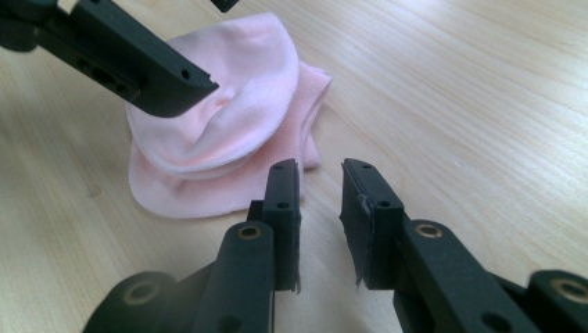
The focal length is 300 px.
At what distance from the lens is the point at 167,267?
11.1cm

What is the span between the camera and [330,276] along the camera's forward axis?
0.110 m

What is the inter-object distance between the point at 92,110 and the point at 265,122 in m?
0.111

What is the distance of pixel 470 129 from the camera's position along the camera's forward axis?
0.149 m

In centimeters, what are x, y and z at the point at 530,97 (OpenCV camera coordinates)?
(12.9, -3.7, 16.3)

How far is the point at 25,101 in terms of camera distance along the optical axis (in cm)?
15.8

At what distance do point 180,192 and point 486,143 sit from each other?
0.144 m

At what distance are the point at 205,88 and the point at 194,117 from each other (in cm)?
4.4

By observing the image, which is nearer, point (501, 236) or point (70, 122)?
point (501, 236)

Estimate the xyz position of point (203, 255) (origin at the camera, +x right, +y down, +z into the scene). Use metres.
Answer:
(-0.034, 0.034, 0.114)

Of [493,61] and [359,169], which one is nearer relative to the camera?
[359,169]

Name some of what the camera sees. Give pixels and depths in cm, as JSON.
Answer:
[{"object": "cloth", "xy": [229, 132], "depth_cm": 10.4}]

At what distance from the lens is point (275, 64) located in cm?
13.3

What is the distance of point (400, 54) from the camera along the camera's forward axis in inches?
7.17

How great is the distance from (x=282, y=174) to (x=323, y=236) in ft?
0.159

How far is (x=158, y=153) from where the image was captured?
0.119 m

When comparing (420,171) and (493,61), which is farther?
(493,61)

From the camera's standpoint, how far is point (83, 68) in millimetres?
81
